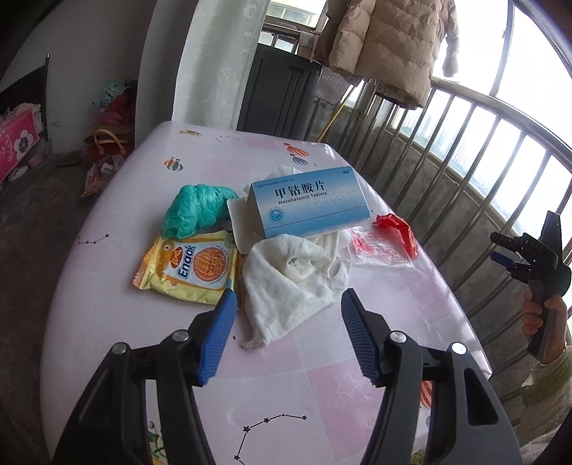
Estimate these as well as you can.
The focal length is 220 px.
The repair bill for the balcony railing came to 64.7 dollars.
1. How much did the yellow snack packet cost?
I can't tell what it cost from the photo.
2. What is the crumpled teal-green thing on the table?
A balled-up plastic bag
3. For my lab report, what is the width of the blue Mecobalamin tablet box near column 309, row 200, in centimetres?
7.4 cm
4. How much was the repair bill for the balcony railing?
The repair bill was 64.7 dollars.
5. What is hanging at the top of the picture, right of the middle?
It is a beige puffer jacket.
